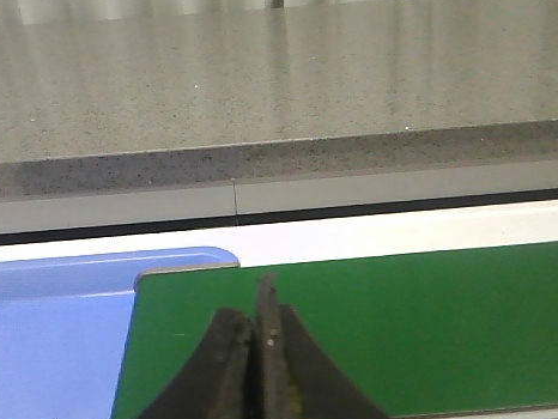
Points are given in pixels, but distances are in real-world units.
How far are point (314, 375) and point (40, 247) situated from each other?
22.62 inches

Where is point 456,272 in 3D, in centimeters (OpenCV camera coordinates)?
(12.7, 4.5, 42.7)

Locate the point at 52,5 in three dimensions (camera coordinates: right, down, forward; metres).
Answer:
(-0.430, -0.387, 1.101)

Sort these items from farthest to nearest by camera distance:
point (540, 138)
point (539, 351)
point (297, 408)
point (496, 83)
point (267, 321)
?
point (496, 83), point (540, 138), point (539, 351), point (267, 321), point (297, 408)

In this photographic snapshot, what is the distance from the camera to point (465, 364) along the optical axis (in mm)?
351

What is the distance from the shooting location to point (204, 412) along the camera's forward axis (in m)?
0.08

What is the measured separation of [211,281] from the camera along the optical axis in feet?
1.42

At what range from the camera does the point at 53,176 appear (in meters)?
0.58

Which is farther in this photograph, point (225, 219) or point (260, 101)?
point (260, 101)

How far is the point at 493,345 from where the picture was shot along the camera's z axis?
36.4cm

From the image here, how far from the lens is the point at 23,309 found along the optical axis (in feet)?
1.69

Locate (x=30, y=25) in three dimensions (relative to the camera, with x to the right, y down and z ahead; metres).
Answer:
(-0.475, -0.351, 1.110)

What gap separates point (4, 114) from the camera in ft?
2.24

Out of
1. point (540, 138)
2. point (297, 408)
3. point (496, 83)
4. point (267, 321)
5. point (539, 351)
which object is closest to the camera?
point (297, 408)

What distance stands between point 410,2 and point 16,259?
83.1 cm

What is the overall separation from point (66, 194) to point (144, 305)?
23.2 cm

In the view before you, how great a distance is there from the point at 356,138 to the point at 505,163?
15.9cm

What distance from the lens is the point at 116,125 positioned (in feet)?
2.08

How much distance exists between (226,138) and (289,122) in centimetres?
7.1

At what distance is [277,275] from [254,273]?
1.8 cm

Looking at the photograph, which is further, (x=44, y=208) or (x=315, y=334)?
(x=44, y=208)

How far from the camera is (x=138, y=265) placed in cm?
52.5

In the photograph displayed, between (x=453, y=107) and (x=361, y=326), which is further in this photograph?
(x=453, y=107)
